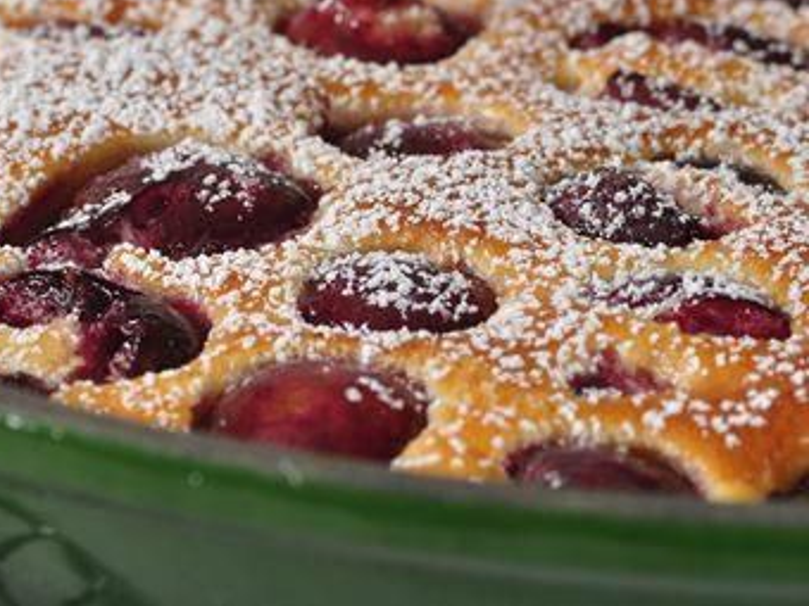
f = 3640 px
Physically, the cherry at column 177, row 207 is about one inch in length.
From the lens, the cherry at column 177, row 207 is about thirteen inches away.
